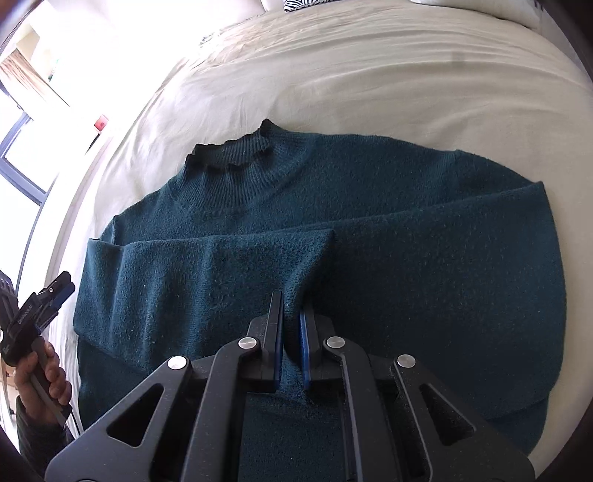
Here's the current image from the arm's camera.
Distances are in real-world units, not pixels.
Question: Measure pixel column 251, row 381 to pixel column 424, row 182, straight line. Roughly is fine. Tell me briefly.
Answer: Best guess: 5 inches.

Question: Measure the beige bed at column 371, row 74 to pixel column 272, row 116, straight line. Roughly is fine. Tell me briefly.
Answer: Best guess: 5 inches.

Question: Measure pixel column 337, row 220 to pixel column 287, row 414, straight line. Roughly is fine. Tell me briefly.
Answer: Best guess: 5 inches.

Question: Measure pixel column 260, row 123 to pixel column 400, row 270, straight line. Roughly is fine. Tell me briefly.
Answer: Best guess: 7 inches.

Question: depth of pixel column 287, row 414
Roughly is fine. Tell me briefly.
Answer: Estimated at 4 inches.

Question: From the camera, how far is the beige bed at column 371, row 74? Roughly is fine. Tell me briefly.
Answer: Approximately 8 inches.

